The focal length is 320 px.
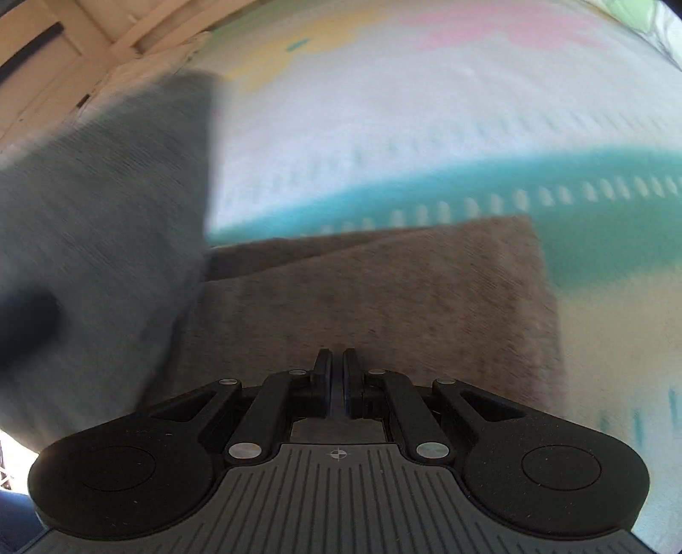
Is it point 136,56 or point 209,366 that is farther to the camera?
point 136,56

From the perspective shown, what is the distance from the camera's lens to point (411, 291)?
5.96 inches

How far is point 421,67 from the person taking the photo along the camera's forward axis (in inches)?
11.53

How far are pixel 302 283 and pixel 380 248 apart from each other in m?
0.044

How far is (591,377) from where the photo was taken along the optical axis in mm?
124

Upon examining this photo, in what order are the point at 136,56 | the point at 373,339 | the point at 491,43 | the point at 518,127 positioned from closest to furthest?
the point at 373,339 < the point at 518,127 < the point at 491,43 < the point at 136,56

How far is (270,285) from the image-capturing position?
6.81 inches

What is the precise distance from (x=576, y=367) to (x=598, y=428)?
3.5 cm

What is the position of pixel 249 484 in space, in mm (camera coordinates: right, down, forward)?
(-17, 34, 49)

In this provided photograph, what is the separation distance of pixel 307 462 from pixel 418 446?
2.3 centimetres

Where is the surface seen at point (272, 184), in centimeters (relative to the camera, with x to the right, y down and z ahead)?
(-6.7, -10.2, 28.6)

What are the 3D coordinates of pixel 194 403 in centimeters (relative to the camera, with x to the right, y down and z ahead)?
(-4.1, 3.0, 7.8)

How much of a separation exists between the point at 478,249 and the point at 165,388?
0.623 feet

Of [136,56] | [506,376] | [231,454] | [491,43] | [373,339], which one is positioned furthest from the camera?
[136,56]

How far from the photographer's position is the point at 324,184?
258 mm

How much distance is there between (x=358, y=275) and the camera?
162 mm

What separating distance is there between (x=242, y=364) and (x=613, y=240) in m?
0.230

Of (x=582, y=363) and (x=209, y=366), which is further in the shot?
(x=209, y=366)

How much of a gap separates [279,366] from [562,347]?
143 millimetres

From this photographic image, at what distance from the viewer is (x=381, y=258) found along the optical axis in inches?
6.34

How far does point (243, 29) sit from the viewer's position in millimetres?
748

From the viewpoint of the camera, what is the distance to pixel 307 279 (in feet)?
0.553

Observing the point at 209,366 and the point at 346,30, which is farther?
the point at 346,30
